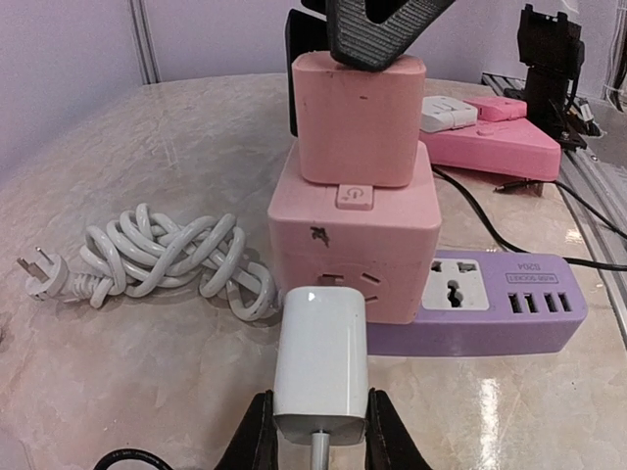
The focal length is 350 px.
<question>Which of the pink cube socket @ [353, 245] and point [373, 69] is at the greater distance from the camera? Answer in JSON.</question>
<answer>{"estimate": "pink cube socket @ [353, 245]"}</answer>
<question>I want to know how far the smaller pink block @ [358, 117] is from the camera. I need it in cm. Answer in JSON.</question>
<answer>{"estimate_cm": 10.1}</answer>
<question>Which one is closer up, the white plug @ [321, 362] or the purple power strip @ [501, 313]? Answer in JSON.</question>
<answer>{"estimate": "white plug"}</answer>
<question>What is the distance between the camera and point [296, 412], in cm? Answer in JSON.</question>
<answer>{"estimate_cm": 7.8}</answer>
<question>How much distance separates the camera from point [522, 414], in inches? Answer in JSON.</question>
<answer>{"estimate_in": 5.2}</answer>
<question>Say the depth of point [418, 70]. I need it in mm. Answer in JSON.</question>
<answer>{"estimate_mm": 90}</answer>
